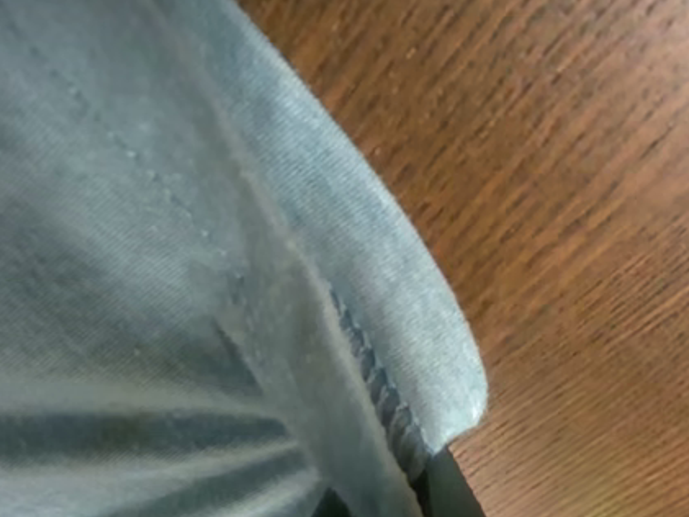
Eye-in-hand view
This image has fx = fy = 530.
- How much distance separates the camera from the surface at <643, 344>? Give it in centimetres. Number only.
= 8
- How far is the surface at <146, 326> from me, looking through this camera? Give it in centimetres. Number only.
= 9
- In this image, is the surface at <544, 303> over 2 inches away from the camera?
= yes
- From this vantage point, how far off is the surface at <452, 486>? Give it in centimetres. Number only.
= 7
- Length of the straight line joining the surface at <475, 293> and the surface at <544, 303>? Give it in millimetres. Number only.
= 10
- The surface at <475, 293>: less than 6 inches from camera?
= yes
